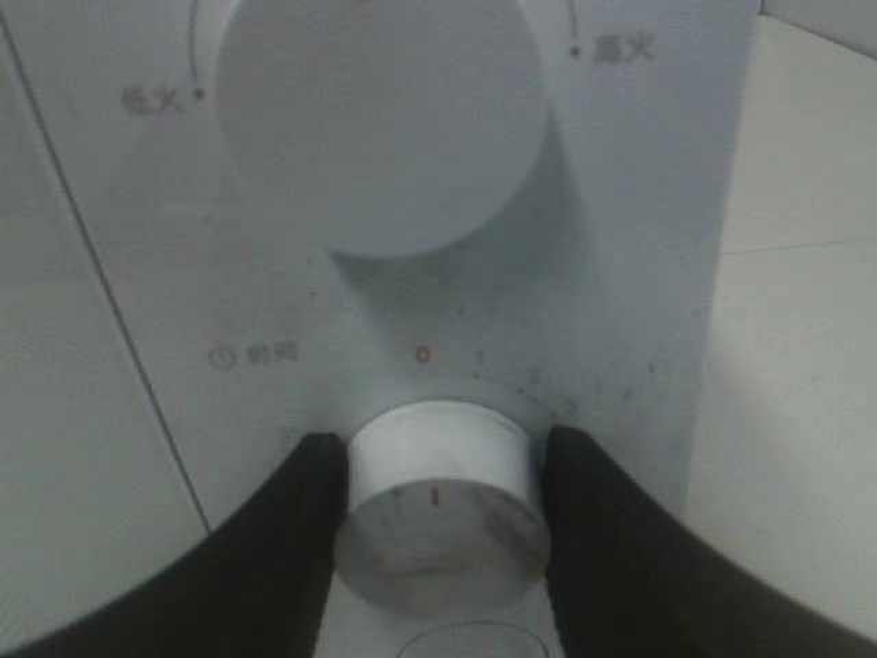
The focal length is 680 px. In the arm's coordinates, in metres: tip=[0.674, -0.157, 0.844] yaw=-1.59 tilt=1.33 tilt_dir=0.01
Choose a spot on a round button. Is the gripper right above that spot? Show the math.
Round button: pixel (381, 122)
Going straight down, the gripper lands at: (439, 480)
Offset right in the image ≈ 0.000 m
Offset up in the image ≈ -0.008 m, ignoring height (the point only appears above the landing spot because of the viewpoint)
Image right, in the arm's axes = (cos(yaw), sin(yaw)) = (cos(-1.59), sin(-1.59)) = (-0.019, -1.000)
Image up, in the arm's axes = (-sin(yaw), cos(yaw)) = (1.000, -0.019)
Move = offset right · image right + offset up · image up = 0.000 · (-0.019, -1.000) + (-0.008) · (1.000, -0.019) = (-0.008, 0.000) m
Target = tip + move = (0.674, -0.157) + (-0.008, 0.000) = (0.666, -0.157) m
Length of the move = √((-0.008)² + 0.000²) = 0.008 m
Lined up (within 0.02 m)? 0.008 < 0.02, so yes
